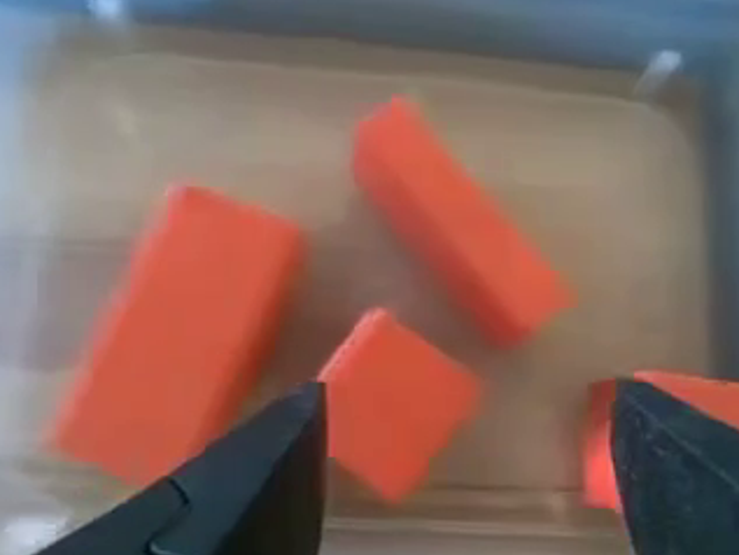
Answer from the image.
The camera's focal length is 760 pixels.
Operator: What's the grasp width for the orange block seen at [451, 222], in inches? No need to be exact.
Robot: In reality, the orange block seen at [451, 222] is 1 in wide.
